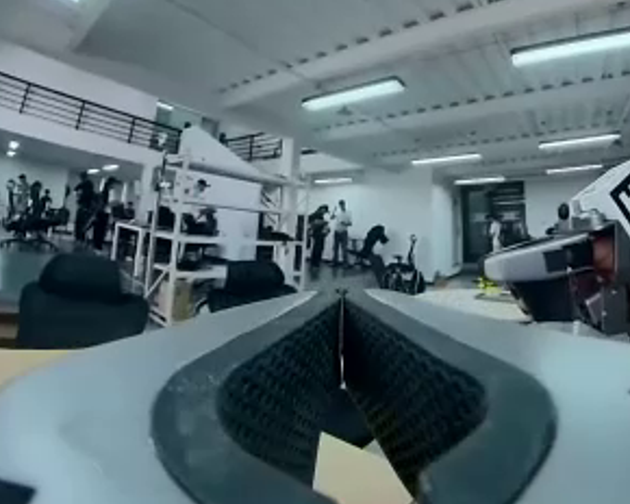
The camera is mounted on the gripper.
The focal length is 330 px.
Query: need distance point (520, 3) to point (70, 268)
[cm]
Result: 305.8
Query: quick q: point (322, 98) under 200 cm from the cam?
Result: No.
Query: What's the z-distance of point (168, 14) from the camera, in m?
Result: 2.144
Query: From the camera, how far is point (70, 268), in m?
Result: 1.185
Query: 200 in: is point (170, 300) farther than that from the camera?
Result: No.
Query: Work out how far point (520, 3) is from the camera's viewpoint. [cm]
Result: 161.4
